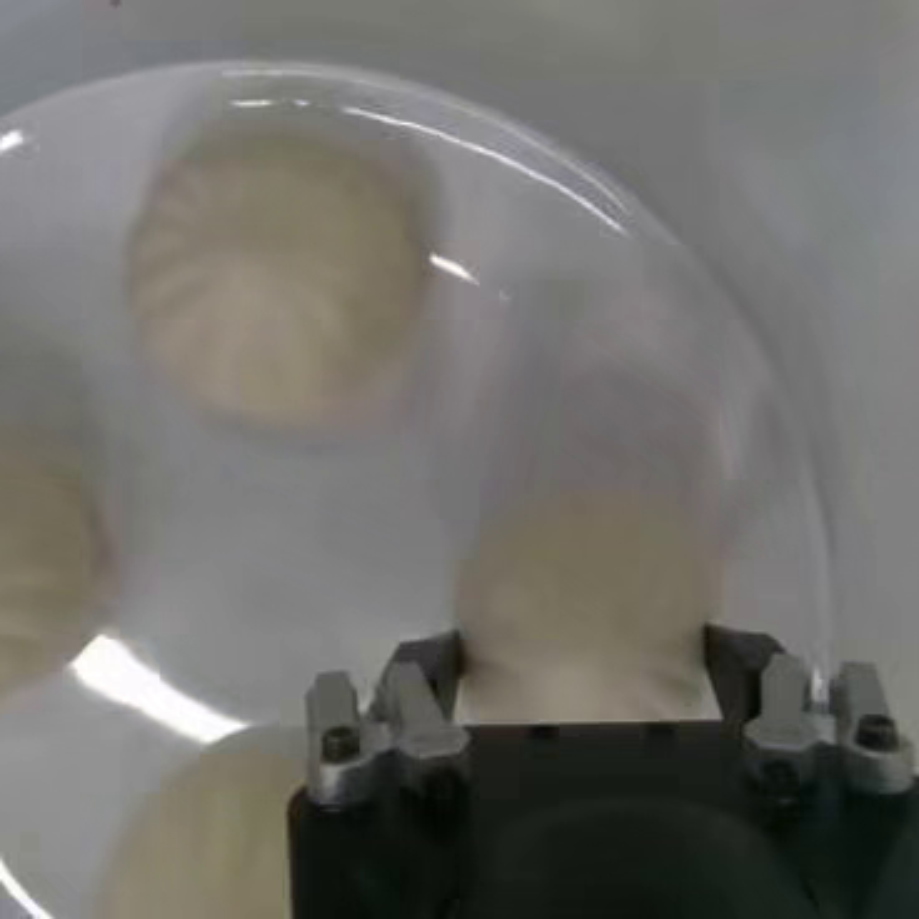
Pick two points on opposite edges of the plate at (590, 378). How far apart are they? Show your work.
Real span ≈ 19.2 cm
Edges: (77, 88), (296, 717)
Span in pixels = √((296 − 77)² + (717 − 88)²) = 666 px
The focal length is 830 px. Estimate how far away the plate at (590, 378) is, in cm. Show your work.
Depth = focal length × real span ÷ span in pixels = 830 × 19.2 ÷ 666 = 23.9 cm
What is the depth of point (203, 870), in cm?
24.6
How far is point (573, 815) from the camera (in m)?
0.14
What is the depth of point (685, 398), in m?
0.26
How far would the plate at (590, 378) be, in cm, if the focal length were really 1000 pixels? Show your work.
Depth = focal length × real span ÷ span in pixels = 1000 × 19.2 ÷ 666 = 28.8 cm
